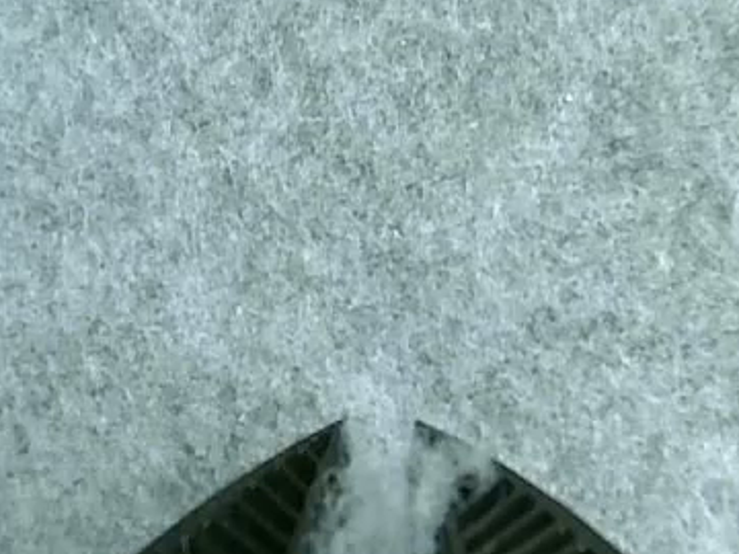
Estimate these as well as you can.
Question: If I'm looking through this camera, how far away is the spot at pixel (528,552), in inches? Reply in plain English.
Answer: The spot at pixel (528,552) sits 3.9 in from the camera.

Question: Quick check: how far is the spot at pixel (35,280) from the spot at pixel (13,491), in inches? Reply in plain English.
Answer: Measured point to point, the spot at pixel (35,280) and the spot at pixel (13,491) are 1.2 in apart.

Question: Tell me the distance between the camera and the spot at pixel (471,452). Give it in inches. Reply in plain English.
Answer: The distance between the lens and the spot at pixel (471,452) is 4.6 in.

Question: From the camera, how far is the spot at pixel (35,280), in inches? Reply in plain English.
Answer: Along the camera's viewing axis, the spot at pixel (35,280) is 5.6 in out.

Question: The spot at pixel (13,491) is how far from the camera, in inches? Reply in plain English.
Answer: In camera coordinates, the spot at pixel (13,491) has a depth of 5.4 in.

Question: The spot at pixel (471,452) from the spot at pixel (528,552), distance, in inches? Reply in plain English.
Answer: The spot at pixel (471,452) and the spot at pixel (528,552) sit about 0.8 in from each other.

